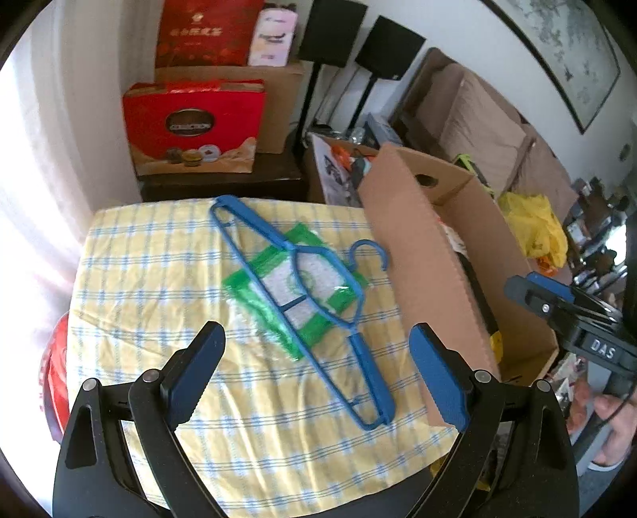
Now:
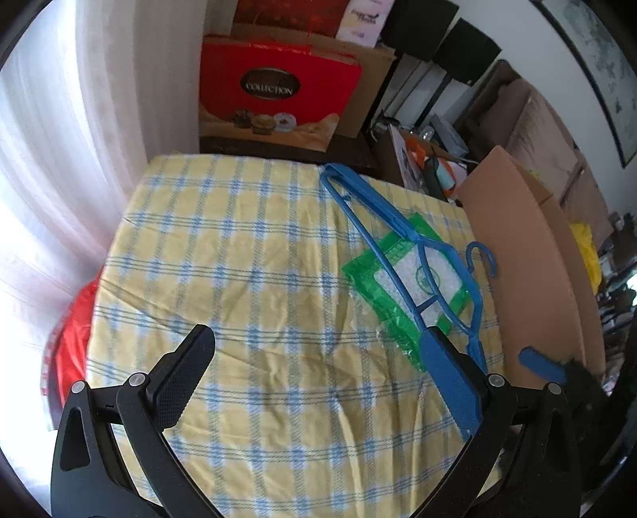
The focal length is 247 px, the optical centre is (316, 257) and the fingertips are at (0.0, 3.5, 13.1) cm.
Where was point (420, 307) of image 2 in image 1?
[284, 306]
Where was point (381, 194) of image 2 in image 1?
[260, 214]
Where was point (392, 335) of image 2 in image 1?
[266, 330]
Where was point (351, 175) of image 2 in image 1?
[235, 203]
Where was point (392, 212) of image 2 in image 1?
[267, 229]
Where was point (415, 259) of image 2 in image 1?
[289, 266]
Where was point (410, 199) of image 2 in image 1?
[297, 212]
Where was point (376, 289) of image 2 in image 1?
[250, 294]
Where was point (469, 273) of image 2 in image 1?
[350, 270]
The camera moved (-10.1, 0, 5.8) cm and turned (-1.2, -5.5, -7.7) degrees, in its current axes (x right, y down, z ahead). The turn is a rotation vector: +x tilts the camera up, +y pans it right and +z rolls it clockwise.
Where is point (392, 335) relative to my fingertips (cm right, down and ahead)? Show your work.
In image 1: (266, 330)
Lens distortion: too large to triangulate
Depth by eye ≈ 19.5 cm
Right of the camera ≈ 6.5 cm
Down from the camera ≈ 6.6 cm
Offset = (right, down, depth) - fingertips = (6.5, 6.6, 19.5) - (0.0, 3.5, 13.1) = (6.5, 3.1, 6.4) cm
If I closed now, would that point be between the fingertips? no
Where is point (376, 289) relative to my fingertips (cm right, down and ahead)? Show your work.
In image 1: (250, 294)
Lens distortion: small
Without the rotation = (250, 294) rotated by (1.2, 5.5, 7.7) degrees = (271, 281)
Disparity in x = 271 - 376 = -105 px
Pixels from centre = 271 - 316 = -45 px
Depth = (focal length × move right - pixels from centre × move ahead) / disparity = (247 × (-10.1) - (-45) × 5.8) / (-105) = (-2494.7 - (-261)) / (-105) = -2233.7 / (-105) = 21.3 cm
Right of the camera ≈ 5.4 cm
Down from the camera ≈ 2.8 cm
Offset = (right, down, depth) - fingertips = (5.4, 2.8, 21.3) - (0.0, 3.5, 13.1) = (5.4, -0.7, 8.2) cm
If I closed now, would that point be between the fingertips? no
